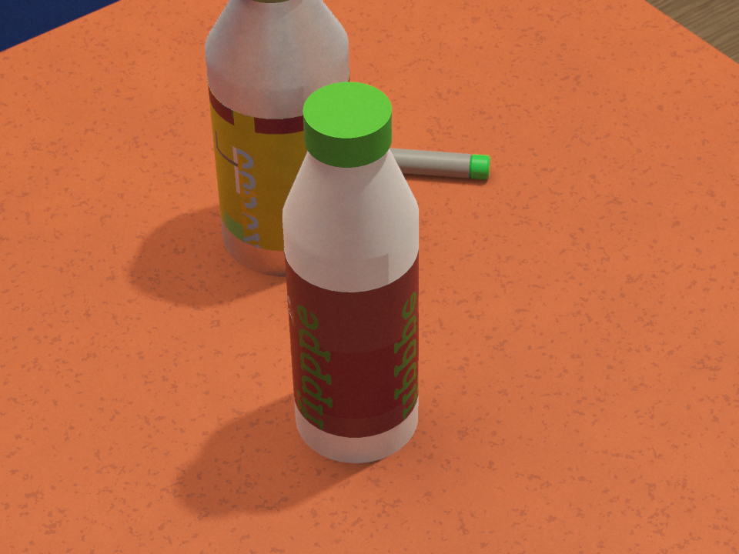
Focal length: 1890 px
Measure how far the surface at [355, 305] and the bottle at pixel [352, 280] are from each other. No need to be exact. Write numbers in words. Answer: Twelve millimetres.
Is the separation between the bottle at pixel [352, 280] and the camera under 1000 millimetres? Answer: Yep.
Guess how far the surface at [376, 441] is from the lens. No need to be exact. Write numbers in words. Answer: Seven hundred twenty-one millimetres.
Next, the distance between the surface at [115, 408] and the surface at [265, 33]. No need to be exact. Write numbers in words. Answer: One hundred sixty millimetres.
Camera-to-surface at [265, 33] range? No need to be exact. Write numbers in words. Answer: Seven hundred twenty-six millimetres.
